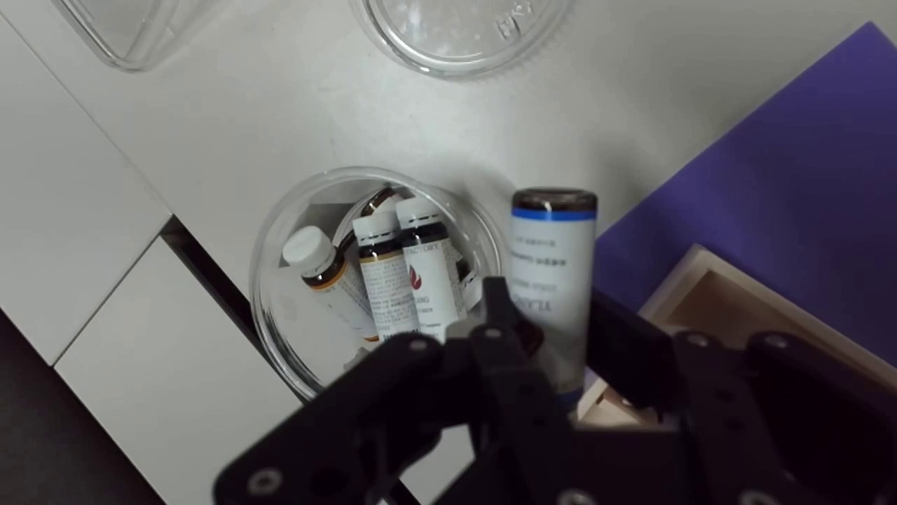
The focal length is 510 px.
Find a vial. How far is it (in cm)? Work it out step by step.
Pixel: (552, 211)
Edges: (511, 295), (589, 300)
Apparent span = sqrt((589 - 511)^2 + (300 - 295)^2) = 78 px
True span ≈ 2.2 cm
Depth = focal length * true span / apparent span = 510 * 2.2 / 78 = 14.4 cm
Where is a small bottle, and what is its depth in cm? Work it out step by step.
Pixel: (381, 258)
Edges: (363, 279), (406, 271)
Apparent span = sqrt((406 - 363)^2 + (279 - 271)^2) = 44 px
True span ≈ 2.2 cm
Depth = focal length * true span / apparent span = 510 * 2.2 / 44 = 25.5 cm
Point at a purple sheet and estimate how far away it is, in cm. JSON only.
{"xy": [783, 197], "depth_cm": 24.1}
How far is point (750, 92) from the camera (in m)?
0.24
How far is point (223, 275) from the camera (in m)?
0.35
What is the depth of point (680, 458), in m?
0.09
